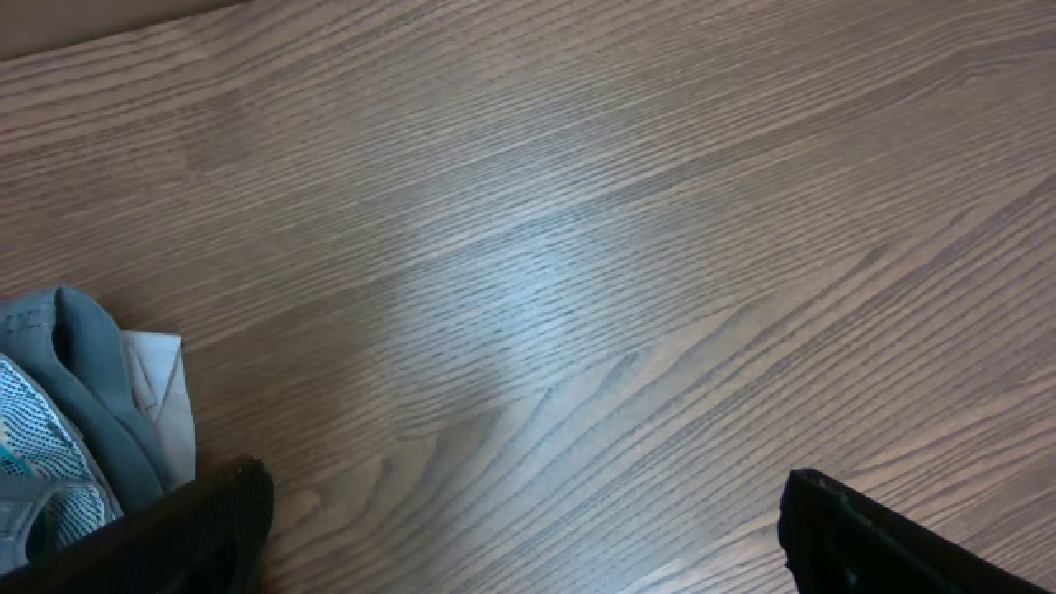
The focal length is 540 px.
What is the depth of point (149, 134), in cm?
27.2
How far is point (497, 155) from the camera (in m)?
0.303
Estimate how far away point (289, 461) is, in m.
0.272
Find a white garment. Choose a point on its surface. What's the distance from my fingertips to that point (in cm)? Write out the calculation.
Where the fingertips would meet: pixel (524, 488), depth ≈ 9.5 cm
White garment: pixel (152, 352), depth ≈ 24.3 cm
Ahead = object depth − fingertip depth = 24.3 − 9.5 = 14.8 cm
Right of the fingertips ≈ -17.2 cm
Down from the fingertips ≈ -0.9 cm
Distance = √(ahead² + right² + down²) = √(14.8² + (-17.2)² + (-0.9)²) = 22.7 cm
